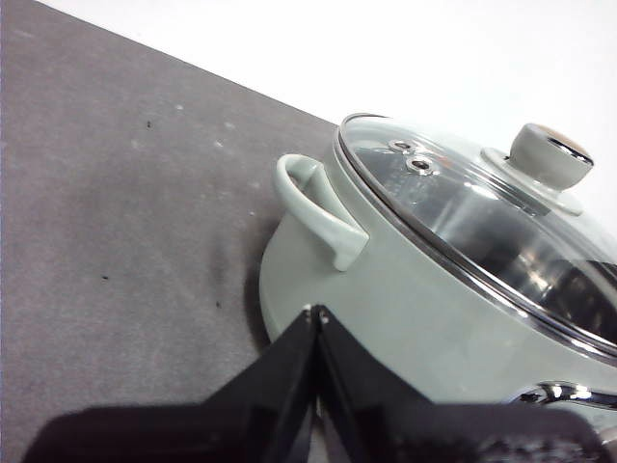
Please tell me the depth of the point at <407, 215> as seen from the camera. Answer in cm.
20.2 centimeters.

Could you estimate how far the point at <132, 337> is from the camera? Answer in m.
0.252 meters.

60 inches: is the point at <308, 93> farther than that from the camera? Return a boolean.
False

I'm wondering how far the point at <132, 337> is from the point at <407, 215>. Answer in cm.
17.0 centimeters.

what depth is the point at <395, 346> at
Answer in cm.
20.7 centimeters.

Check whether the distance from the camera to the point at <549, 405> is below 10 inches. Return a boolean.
True

